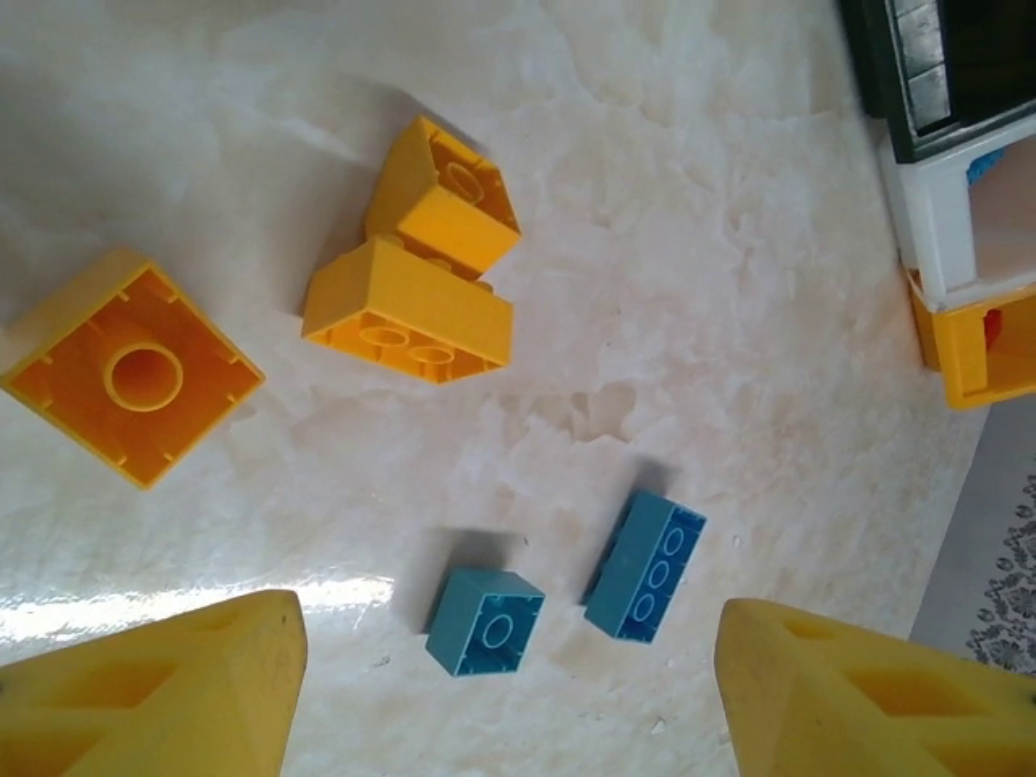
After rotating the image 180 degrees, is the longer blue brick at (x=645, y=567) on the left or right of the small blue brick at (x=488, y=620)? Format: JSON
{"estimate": "left"}

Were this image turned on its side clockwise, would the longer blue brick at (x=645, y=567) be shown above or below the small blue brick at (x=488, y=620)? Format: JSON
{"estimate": "below"}

